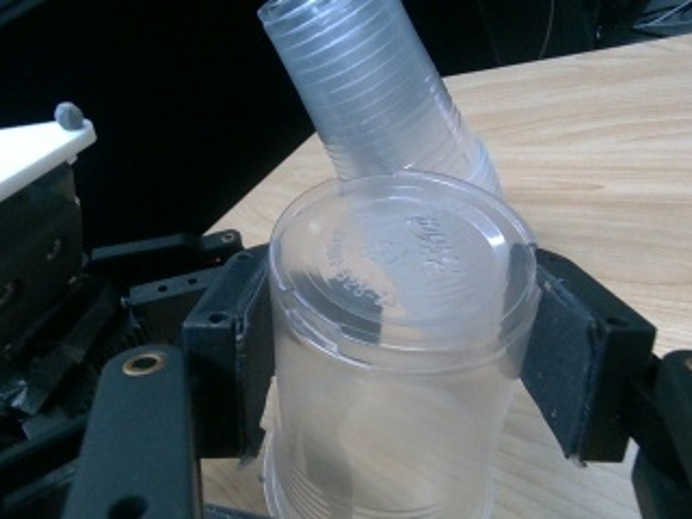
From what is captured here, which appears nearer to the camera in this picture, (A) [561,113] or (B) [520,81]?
(A) [561,113]

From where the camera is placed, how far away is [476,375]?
8.5cm

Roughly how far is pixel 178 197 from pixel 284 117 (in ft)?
1.114

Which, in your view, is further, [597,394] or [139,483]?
[597,394]

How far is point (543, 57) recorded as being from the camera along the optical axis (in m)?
1.425

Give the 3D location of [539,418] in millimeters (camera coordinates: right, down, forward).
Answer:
(84, 69, 204)

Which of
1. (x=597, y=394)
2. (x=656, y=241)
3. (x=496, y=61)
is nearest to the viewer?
(x=597, y=394)

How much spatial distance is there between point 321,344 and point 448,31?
158.7 centimetres

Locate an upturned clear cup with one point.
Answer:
(392, 357)

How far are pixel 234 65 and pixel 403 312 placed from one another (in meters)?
1.175

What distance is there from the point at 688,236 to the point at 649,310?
0.050m

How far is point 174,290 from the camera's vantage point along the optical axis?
0.158 meters

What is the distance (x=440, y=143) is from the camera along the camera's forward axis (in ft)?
0.622

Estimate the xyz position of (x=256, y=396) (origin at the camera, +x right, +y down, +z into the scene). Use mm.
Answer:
(-16, 24, 84)

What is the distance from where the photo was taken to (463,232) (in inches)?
4.01

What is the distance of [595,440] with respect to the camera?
78mm

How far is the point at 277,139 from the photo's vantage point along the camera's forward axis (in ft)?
4.029

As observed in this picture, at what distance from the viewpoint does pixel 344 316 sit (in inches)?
3.30
